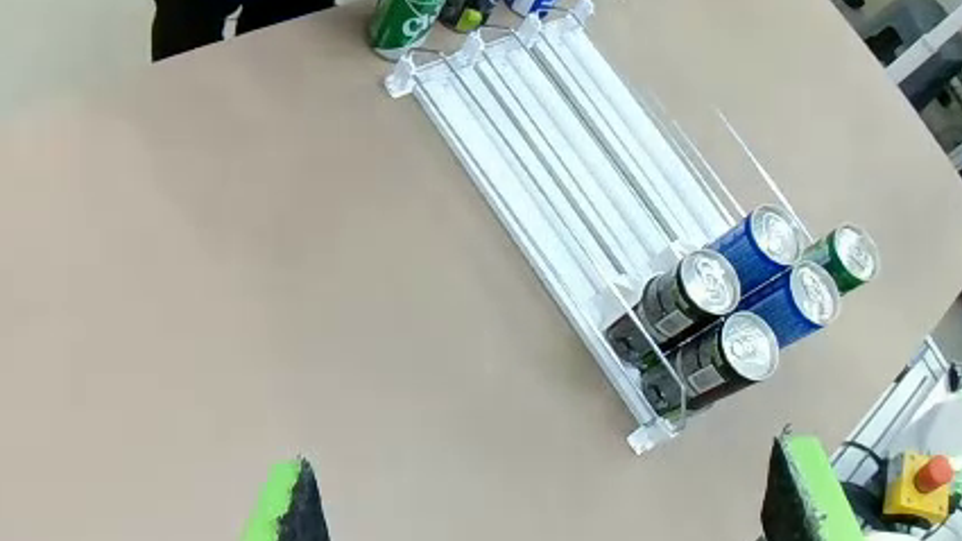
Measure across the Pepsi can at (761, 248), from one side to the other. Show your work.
Physical span ≈ 4.8 cm
Opposite edges: (743, 222), (779, 274)
Span in the image = √((779 - 743)² + (274 - 222)²) = 63 px
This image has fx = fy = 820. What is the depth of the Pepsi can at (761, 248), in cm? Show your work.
Distance from the camera = focal length × physical span / span in the image = 820 × 4.8 / 63 = 62.5 cm
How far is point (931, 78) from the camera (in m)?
2.156
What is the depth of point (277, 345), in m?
0.562
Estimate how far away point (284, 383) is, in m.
0.552
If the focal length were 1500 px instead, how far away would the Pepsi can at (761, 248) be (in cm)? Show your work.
Distance from the camera = focal length × physical span / span in the image = 1500 × 4.8 / 63 = 114.3 cm
